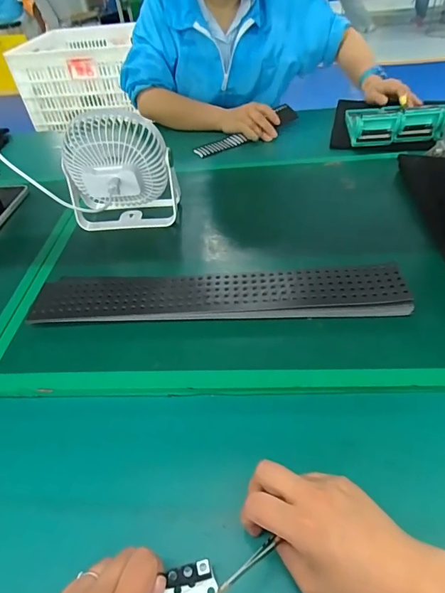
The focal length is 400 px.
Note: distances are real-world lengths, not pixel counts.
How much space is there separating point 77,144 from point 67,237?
0.15m

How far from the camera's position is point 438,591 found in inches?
9.98

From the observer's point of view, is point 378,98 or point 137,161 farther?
point 378,98

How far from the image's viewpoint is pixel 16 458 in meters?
0.50

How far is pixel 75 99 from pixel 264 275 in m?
1.38

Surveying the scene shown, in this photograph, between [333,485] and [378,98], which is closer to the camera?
[333,485]

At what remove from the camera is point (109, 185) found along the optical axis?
1.816 feet

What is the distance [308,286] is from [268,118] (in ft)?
1.61

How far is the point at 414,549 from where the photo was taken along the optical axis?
27.3 cm

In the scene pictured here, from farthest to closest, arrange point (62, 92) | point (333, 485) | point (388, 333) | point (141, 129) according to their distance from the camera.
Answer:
point (62, 92) → point (141, 129) → point (388, 333) → point (333, 485)

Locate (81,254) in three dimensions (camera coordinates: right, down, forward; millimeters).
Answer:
(-219, -66, 620)

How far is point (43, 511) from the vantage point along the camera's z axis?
0.51m

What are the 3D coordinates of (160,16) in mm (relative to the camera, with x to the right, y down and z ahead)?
(-129, -581, 827)

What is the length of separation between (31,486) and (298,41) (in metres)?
1.00

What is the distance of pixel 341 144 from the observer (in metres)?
0.78

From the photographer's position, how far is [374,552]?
10.53 inches

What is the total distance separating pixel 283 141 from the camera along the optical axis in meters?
0.82

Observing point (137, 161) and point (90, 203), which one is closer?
point (137, 161)

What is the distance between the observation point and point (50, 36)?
1574mm

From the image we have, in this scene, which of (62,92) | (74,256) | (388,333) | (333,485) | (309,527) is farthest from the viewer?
(62,92)

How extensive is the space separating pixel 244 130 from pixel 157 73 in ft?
0.78

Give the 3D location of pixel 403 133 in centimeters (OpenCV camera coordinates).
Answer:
(33.4, -30.2, 73.7)

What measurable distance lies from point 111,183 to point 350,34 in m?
0.75
